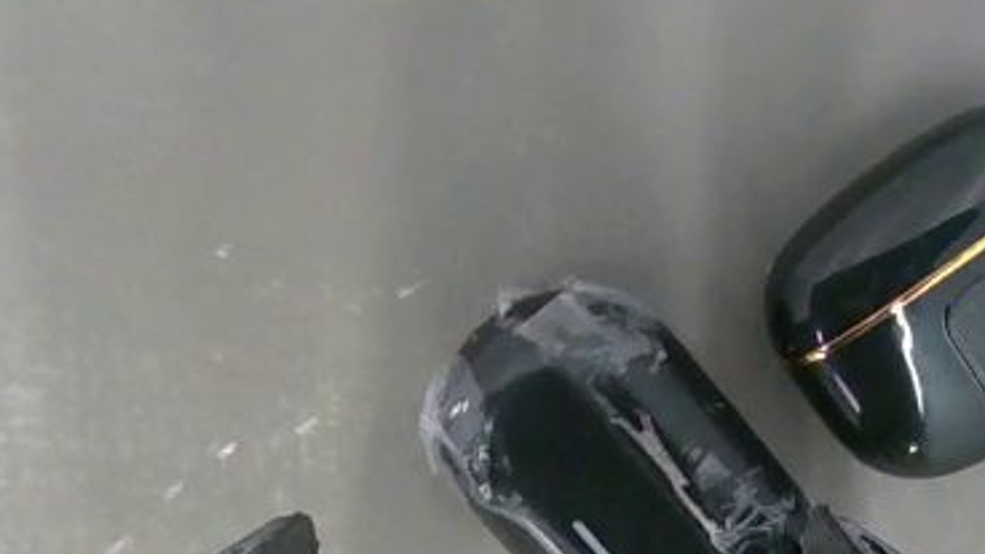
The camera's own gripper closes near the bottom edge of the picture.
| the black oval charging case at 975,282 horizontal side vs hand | right |
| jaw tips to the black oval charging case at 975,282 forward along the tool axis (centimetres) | 2.4 |
